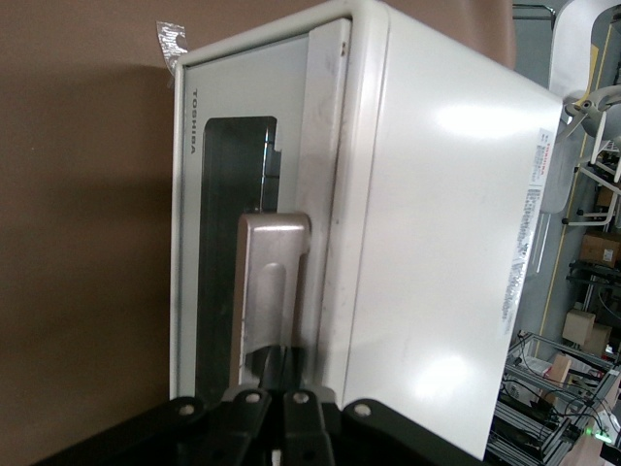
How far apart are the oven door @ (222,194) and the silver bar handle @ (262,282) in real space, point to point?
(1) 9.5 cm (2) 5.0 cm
(1)
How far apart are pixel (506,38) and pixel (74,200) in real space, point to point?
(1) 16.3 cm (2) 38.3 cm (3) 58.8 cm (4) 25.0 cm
(3)
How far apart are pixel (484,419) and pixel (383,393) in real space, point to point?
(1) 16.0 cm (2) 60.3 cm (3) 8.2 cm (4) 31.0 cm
(1)
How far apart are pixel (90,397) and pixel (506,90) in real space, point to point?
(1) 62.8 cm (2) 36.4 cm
(2)
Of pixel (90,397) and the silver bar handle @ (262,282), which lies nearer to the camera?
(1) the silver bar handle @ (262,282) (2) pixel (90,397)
(1)
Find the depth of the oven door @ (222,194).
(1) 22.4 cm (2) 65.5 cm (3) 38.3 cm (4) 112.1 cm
(1)
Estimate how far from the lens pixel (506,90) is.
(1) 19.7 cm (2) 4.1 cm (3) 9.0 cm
(1)
